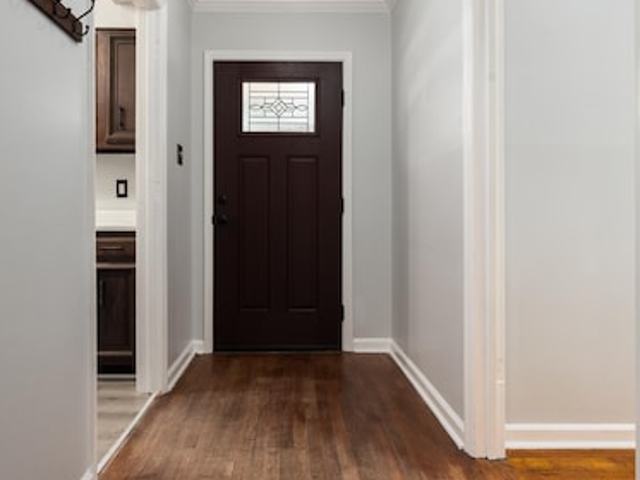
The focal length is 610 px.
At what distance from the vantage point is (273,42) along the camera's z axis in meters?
4.10

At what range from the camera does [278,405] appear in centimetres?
296

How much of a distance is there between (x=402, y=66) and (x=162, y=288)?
6.43ft

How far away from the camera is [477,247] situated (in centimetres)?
230

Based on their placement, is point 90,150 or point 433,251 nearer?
point 90,150

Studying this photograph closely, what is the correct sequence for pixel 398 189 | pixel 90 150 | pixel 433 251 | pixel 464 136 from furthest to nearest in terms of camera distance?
pixel 398 189, pixel 433 251, pixel 464 136, pixel 90 150

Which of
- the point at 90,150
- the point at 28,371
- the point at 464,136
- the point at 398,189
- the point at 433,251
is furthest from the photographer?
the point at 398,189

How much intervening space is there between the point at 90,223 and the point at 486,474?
160cm

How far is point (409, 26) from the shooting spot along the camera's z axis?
3.50 meters

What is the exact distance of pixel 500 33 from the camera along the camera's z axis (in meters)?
2.27

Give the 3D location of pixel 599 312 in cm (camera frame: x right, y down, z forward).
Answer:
(111, 29, 248)

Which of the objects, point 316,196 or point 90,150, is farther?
point 316,196

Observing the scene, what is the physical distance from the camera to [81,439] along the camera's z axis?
184 cm

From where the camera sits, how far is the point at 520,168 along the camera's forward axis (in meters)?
2.42

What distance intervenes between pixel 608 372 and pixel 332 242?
2063 millimetres

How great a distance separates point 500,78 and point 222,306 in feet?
8.29

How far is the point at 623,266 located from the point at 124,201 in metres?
2.98

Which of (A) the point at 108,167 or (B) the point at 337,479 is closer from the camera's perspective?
(B) the point at 337,479

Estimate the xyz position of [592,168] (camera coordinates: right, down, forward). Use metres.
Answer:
(1.07, -0.28, 2.43)

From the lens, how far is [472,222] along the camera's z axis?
2.30 meters

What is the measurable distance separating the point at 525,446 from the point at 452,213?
3.15 feet

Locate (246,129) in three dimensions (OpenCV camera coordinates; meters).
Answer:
(-0.51, -0.76, 4.12)

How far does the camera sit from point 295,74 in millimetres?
4121
